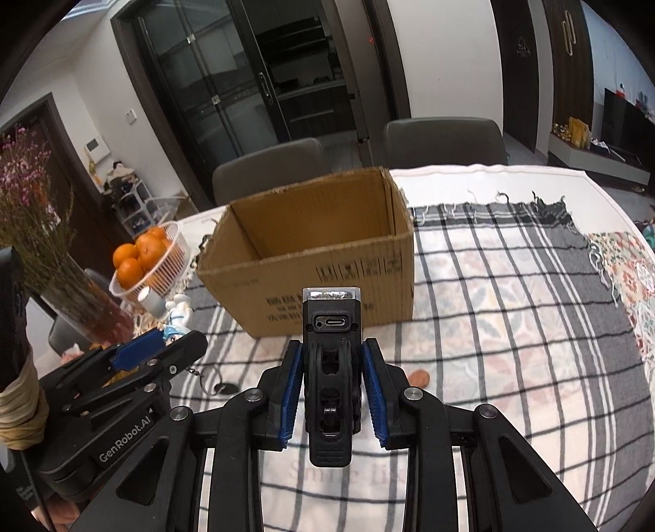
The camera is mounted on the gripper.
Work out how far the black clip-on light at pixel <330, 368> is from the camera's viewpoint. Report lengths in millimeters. 104
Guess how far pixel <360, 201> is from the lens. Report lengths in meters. 0.343
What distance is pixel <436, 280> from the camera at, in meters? 0.352
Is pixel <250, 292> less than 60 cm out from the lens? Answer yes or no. Yes
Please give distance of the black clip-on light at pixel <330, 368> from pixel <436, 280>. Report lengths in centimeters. 29.5
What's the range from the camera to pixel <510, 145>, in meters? 2.059
